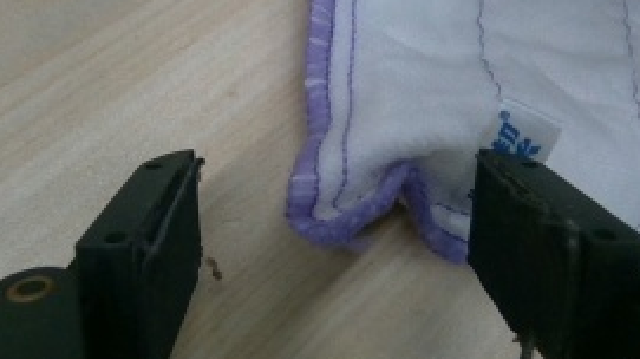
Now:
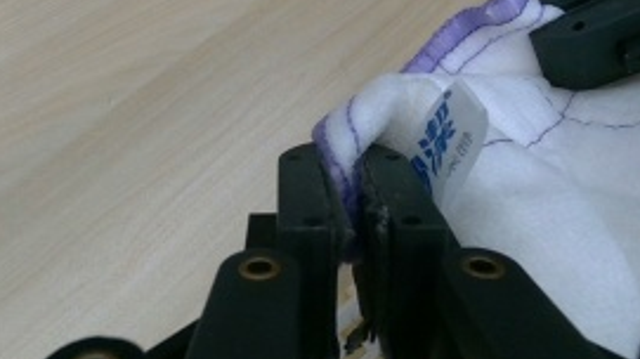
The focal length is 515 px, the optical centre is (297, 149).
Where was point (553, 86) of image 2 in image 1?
moved
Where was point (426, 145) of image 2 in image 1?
moved
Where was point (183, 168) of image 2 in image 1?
out of view
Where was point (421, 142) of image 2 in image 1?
moved
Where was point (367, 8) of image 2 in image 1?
out of view
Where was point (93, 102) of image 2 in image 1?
out of view
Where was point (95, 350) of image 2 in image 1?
on the gripper
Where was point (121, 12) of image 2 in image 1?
out of view
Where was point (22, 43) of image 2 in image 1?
out of view
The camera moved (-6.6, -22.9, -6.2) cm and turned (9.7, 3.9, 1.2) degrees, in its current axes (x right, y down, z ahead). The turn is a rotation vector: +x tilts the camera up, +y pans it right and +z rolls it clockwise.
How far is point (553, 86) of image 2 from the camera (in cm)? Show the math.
Same point in image 1: it moved, so can't triangulate
Depth ≈ 12.4 cm
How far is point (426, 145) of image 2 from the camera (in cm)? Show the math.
Same point in image 1: it moved, so can't triangulate
Depth ≈ 9.8 cm
